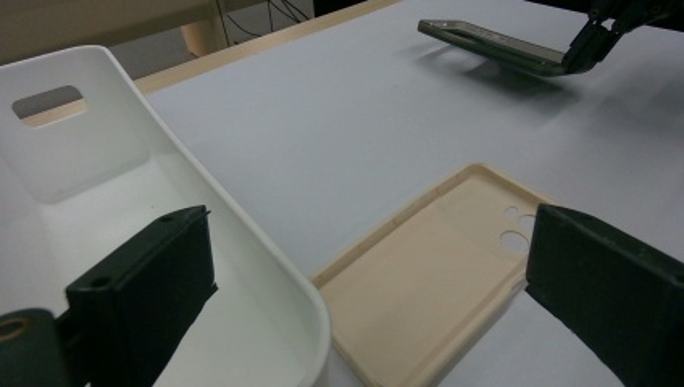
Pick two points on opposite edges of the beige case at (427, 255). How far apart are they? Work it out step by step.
Real span ≈ 8.8 cm
Edges: (396, 213), (483, 328)
Span in pixels = √((483 − 396)² + (328 − 213)²) = 144 px
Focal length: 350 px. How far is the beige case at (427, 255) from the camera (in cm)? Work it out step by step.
Distance = focal length × real span / span in pixels = 350 × 8.8 / 144 = 21.4 cm
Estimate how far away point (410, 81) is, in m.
0.382
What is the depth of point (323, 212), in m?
0.252
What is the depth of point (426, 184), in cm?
26.8
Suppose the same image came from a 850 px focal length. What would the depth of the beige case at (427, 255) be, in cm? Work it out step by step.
Distance = focal length × real span / span in pixels = 850 × 8.8 / 144 = 51.9 cm
